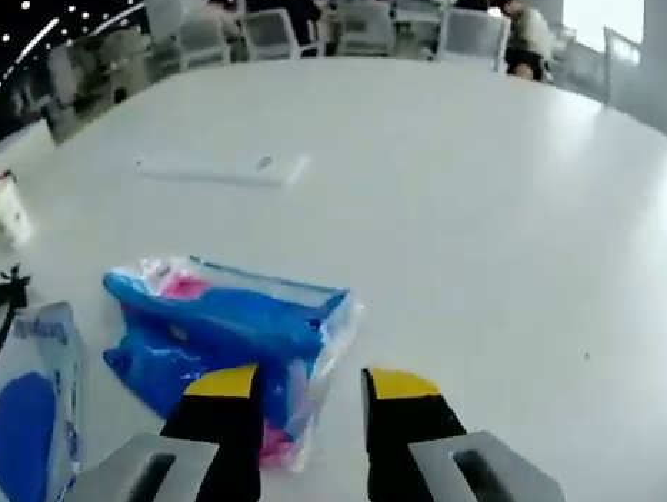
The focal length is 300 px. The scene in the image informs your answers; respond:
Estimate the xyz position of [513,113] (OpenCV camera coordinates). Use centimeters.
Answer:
(29.0, -21.0, 38.3)

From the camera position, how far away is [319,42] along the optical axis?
1998 millimetres

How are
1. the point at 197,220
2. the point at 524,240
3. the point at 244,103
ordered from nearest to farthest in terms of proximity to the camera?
the point at 524,240 < the point at 197,220 < the point at 244,103

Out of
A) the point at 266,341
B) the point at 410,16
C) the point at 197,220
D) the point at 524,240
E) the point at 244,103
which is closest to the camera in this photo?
the point at 266,341

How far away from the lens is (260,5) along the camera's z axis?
64.96 inches

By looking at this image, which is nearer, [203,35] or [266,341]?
[266,341]

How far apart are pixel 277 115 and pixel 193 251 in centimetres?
26.5

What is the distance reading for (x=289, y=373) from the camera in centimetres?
11.4

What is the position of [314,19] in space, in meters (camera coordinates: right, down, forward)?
(-0.108, -1.789, 1.850)

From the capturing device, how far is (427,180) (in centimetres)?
25.6

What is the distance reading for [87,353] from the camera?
14.8 cm

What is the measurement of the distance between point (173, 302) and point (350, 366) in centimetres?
9.4

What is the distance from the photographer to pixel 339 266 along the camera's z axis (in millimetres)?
195

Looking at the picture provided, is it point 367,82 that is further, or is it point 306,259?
point 367,82

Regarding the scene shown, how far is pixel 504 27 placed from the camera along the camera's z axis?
118.9 centimetres

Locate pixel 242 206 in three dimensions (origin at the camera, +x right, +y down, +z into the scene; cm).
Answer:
(-7.7, -3.7, 24.7)

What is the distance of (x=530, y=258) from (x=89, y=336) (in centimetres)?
32.1

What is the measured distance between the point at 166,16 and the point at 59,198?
5.13 meters

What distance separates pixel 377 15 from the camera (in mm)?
1981

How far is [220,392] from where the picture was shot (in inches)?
3.25

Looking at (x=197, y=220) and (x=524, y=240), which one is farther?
(x=197, y=220)

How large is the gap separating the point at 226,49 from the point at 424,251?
9.031 feet

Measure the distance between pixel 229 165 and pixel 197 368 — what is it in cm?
23.1
